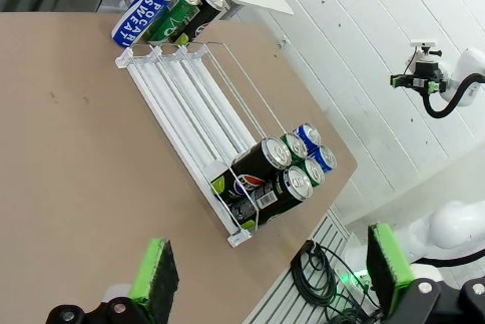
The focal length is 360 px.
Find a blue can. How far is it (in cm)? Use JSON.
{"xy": [306, 131], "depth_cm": 66.8}
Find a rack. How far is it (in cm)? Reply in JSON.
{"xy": [200, 122], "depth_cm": 67.0}
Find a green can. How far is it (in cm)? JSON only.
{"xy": [176, 17], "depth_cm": 65.5}
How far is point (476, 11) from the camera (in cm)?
175.4
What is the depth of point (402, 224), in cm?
210.4
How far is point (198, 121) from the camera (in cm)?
67.0
